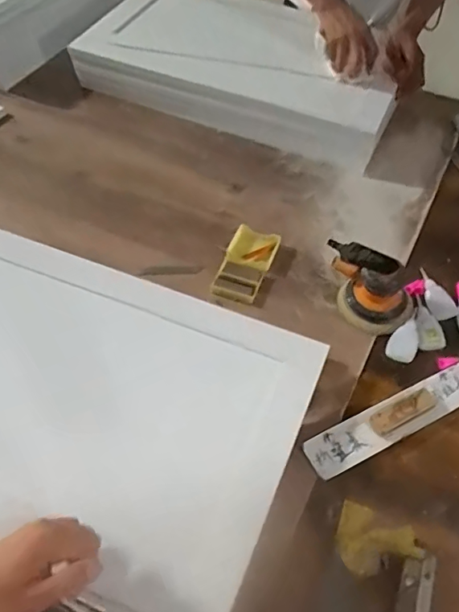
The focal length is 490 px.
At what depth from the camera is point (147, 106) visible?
41.39 inches

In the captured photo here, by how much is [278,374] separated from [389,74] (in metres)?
0.833

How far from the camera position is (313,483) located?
59.9cm

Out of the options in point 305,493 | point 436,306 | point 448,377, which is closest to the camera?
point 305,493

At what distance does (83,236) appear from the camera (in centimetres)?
87.1

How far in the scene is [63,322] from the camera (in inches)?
29.99

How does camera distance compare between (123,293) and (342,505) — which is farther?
(123,293)

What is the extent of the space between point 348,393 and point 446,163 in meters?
0.647

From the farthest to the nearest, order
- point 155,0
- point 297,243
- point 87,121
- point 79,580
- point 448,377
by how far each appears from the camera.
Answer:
point 155,0
point 87,121
point 297,243
point 448,377
point 79,580

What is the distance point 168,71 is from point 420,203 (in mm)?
593

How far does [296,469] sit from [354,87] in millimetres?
853

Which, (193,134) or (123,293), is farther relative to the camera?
(193,134)

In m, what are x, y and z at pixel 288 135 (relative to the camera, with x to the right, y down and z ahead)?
(0.127, -0.363, 1.076)

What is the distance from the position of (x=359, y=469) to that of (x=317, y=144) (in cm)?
71.6

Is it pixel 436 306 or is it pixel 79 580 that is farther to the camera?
pixel 436 306

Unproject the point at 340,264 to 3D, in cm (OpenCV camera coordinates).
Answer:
(17.3, -6.3, 76.0)

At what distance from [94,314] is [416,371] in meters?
0.491

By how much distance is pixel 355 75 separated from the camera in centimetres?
108.2

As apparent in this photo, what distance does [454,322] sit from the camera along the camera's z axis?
0.768 m

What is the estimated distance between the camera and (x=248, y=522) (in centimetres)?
52.4

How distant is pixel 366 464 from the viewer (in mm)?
617

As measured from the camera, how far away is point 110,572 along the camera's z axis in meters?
0.487

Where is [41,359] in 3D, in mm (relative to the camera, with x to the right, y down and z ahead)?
(-289, 83, 769)
